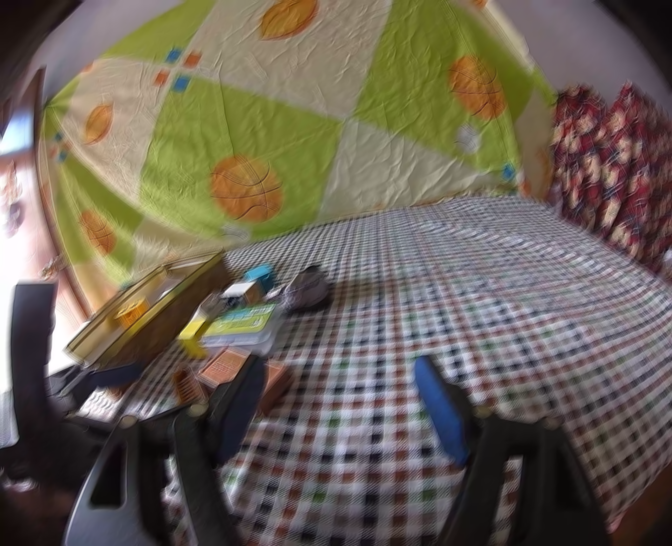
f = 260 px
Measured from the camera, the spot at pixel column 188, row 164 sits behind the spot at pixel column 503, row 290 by 23.6 cm.
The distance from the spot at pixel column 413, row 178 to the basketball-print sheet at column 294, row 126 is 26.2 cm.
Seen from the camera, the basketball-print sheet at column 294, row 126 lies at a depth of 42.9 cm.
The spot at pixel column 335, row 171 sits 47.6 cm from the camera.
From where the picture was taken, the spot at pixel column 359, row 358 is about 18.7 cm away.
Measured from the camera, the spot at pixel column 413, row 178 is 47.9 cm away.
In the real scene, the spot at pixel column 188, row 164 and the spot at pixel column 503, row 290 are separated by 60.6 cm, point to point.
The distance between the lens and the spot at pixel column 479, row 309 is 19.8 cm.
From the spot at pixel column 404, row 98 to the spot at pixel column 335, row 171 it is 21.5 cm.
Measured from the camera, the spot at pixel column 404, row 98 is 39.9 cm away.
